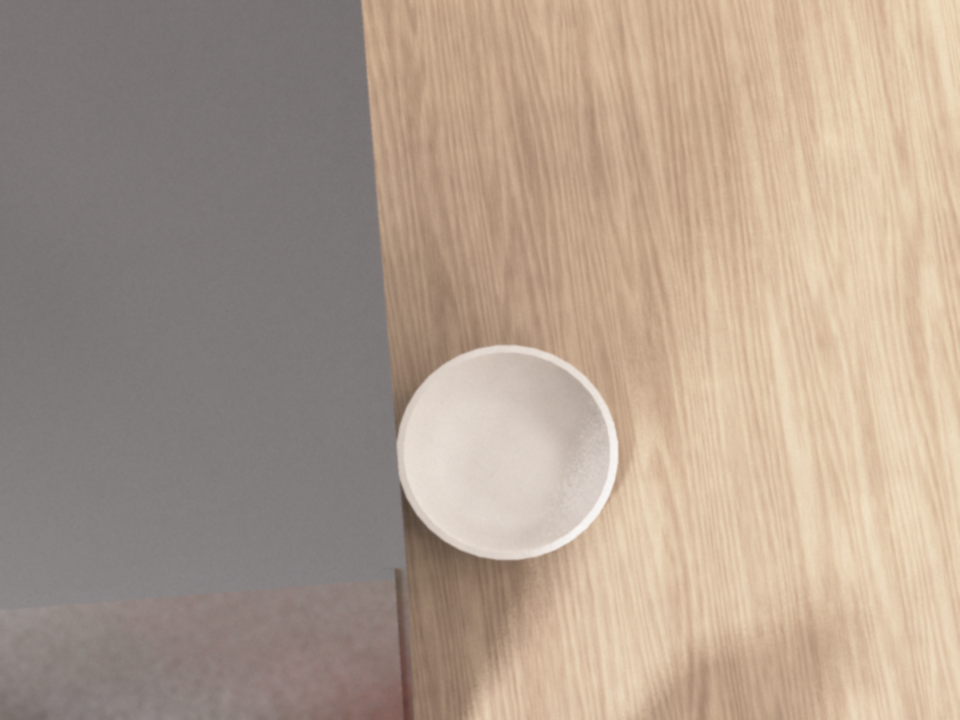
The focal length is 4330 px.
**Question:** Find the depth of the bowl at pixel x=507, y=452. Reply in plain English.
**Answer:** The bowl at pixel x=507, y=452 appears at a camera distance of 1.85 meters.

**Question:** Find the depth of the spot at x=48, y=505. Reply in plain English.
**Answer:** The spot at x=48, y=505 appears at a camera distance of 1.36 meters.

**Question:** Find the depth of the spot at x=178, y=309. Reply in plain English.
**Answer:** The spot at x=178, y=309 appears at a camera distance of 1.38 meters.

